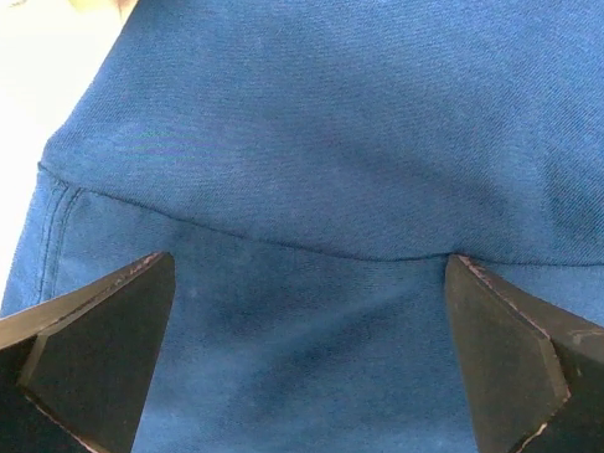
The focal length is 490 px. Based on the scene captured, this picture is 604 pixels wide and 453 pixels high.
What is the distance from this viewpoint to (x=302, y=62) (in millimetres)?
137

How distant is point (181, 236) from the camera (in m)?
0.157

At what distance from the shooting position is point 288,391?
0.171 meters

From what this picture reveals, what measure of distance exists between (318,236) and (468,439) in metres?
0.089

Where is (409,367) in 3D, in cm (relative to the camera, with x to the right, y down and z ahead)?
(3.6, 4.7, 16.2)

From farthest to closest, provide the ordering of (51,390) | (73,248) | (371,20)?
(73,248) → (371,20) → (51,390)

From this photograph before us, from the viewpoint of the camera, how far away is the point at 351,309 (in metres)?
0.157

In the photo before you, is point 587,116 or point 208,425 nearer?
point 587,116

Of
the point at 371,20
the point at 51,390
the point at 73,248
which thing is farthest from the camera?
the point at 73,248

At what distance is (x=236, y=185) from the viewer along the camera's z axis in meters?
0.148

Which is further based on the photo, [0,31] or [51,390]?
[0,31]

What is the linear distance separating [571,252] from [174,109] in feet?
0.418

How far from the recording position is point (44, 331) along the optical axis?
0.089 m

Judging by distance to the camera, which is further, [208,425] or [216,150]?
[208,425]

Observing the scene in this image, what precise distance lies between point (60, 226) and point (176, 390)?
0.068 m

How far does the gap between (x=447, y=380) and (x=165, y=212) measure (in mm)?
107

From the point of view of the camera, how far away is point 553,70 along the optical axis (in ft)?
0.428

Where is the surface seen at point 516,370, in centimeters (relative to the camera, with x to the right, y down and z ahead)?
(4.1, 2.7, 9.1)

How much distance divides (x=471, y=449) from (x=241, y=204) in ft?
0.380

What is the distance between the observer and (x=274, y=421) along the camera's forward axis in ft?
0.574

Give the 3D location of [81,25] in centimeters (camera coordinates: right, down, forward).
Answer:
(-6.7, -6.2, 14.9)

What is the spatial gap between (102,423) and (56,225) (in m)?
0.076

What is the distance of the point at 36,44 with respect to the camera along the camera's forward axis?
0.497 ft
